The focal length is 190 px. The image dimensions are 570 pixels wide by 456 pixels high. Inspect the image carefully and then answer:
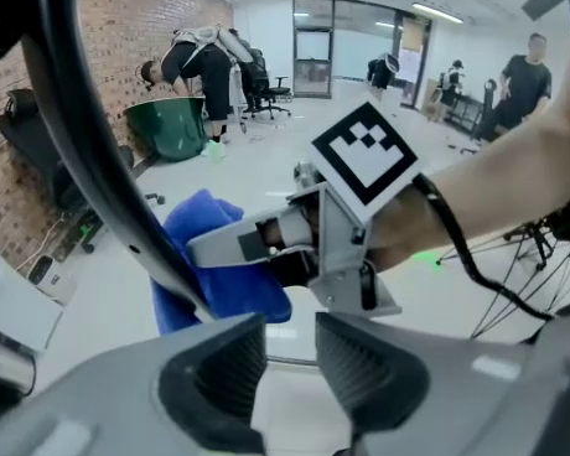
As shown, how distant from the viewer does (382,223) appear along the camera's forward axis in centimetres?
12.2

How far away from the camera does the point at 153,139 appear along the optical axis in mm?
1339

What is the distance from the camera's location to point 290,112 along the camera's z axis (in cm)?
293.8

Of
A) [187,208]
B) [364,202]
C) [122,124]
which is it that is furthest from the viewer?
[122,124]

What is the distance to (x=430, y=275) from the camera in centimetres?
76.5

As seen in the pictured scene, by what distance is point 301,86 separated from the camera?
413.1cm

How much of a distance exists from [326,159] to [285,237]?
0.177ft

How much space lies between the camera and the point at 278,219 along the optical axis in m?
0.118

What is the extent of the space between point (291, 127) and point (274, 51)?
2944 mm

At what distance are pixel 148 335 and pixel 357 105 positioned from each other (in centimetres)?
90.4

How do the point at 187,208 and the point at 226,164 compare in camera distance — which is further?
the point at 226,164

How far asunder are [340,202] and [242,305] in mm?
101

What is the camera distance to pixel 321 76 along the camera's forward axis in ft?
12.921

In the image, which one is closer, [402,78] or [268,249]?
[268,249]

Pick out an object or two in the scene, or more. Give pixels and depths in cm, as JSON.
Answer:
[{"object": "cloth", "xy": [238, 290], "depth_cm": 13.3}]

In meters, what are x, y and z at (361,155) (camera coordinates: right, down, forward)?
(0.042, -0.040, 0.095)

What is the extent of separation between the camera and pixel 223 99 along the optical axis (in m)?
1.435

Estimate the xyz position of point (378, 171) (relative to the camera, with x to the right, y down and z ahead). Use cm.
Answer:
(5.2, -3.1, 9.6)
